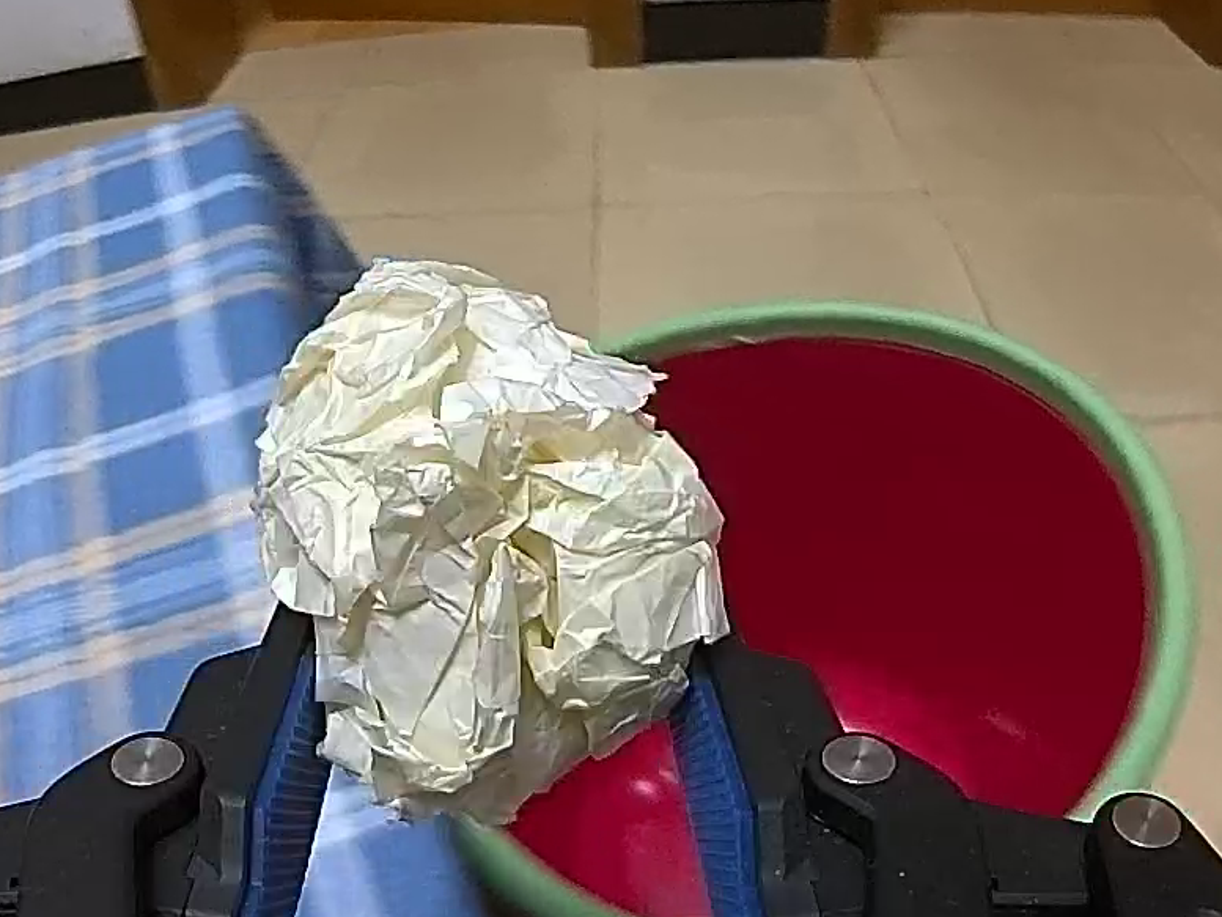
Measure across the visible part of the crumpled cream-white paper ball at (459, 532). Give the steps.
Real size: about 4.2 cm
Edges: (296, 610), (670, 434)
Size in pixels = sqrt((670 - 296)^2 + (610 - 434)^2) = 413 px
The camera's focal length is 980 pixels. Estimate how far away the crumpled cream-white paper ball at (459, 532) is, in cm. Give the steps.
Depth = focal length * real size / size in pixels = 980 * 4.2 / 413 = 10.0 cm
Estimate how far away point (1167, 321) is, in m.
1.053
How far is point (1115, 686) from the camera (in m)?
0.234
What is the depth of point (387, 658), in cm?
9.0
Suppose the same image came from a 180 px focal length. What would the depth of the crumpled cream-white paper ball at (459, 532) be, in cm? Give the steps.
Depth = focal length * real size / size in pixels = 180 * 4.2 / 413 = 1.8 cm
